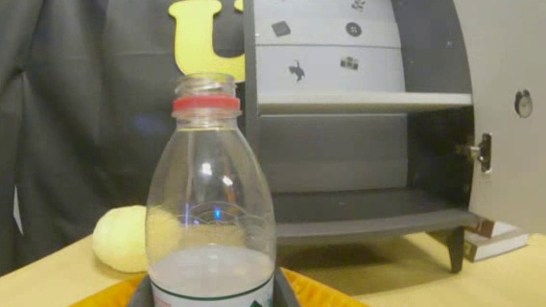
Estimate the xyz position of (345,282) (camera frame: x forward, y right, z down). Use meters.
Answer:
(0.489, 0.137, 0.257)

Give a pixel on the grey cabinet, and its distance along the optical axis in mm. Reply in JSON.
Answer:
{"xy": [350, 60], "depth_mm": 711}

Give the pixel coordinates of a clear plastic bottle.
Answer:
[208, 252]

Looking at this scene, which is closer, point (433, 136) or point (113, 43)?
point (433, 136)

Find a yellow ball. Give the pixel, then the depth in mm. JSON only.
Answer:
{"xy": [121, 237], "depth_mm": 464}

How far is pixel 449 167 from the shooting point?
50.3cm

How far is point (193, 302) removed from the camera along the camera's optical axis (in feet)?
0.354

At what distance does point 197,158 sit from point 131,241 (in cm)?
44.0

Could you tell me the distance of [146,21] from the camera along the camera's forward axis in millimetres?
820

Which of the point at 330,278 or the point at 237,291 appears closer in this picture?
the point at 237,291

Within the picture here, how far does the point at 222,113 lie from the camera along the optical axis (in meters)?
0.124

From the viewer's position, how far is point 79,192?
2.690ft

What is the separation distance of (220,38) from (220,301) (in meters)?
0.866

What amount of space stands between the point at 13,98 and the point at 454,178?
1.190m

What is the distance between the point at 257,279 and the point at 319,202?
0.458 meters

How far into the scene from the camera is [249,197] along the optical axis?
4.80 inches

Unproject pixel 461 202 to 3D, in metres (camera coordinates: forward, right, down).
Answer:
(0.457, 0.331, 0.104)

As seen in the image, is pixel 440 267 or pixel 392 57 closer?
pixel 440 267

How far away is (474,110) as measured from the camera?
411 mm

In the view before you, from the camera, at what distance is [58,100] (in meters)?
0.778
